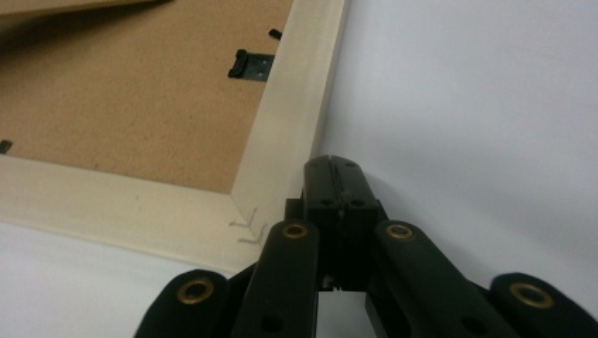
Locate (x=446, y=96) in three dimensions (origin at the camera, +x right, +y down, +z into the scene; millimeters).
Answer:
(68, -33, 140)

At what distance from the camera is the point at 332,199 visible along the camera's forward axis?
83 millimetres

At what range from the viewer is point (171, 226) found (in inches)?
5.47

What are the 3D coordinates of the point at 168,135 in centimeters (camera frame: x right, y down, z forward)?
(-7.3, -1.8, 17.3)

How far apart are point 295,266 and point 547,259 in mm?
101

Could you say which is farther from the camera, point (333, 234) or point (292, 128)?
point (292, 128)

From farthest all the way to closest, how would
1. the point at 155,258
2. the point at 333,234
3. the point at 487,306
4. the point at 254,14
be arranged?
the point at 254,14 → the point at 155,258 → the point at 333,234 → the point at 487,306

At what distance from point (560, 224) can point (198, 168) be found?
0.158 metres

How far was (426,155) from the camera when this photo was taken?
5.06 inches

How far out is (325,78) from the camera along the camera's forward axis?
147 millimetres

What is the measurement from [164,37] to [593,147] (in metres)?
0.233

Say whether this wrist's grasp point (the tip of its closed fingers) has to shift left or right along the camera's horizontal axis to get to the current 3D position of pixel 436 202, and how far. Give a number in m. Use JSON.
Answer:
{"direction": "right", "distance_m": 0.046}

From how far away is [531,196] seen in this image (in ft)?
0.384

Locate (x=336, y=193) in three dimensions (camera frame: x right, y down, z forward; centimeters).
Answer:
(1.1, 0.7, 8.5)

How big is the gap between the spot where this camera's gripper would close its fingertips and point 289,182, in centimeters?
1.7

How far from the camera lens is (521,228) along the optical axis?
113 mm

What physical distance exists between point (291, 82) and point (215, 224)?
80 mm

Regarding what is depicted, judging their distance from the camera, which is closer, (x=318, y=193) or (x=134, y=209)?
(x=318, y=193)

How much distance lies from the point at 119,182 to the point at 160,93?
0.193 ft

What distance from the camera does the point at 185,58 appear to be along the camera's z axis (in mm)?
191

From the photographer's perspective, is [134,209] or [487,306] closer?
[487,306]

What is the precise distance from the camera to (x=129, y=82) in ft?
0.629

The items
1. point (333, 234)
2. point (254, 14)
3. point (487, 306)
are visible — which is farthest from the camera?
point (254, 14)

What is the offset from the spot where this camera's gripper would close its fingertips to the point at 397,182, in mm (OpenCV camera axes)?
(32, -1, 14)

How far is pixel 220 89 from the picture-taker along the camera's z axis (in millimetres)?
176

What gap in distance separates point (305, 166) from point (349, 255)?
3.7 centimetres

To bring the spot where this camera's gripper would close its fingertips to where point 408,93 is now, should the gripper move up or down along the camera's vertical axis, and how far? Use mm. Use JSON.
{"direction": "up", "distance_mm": 42}
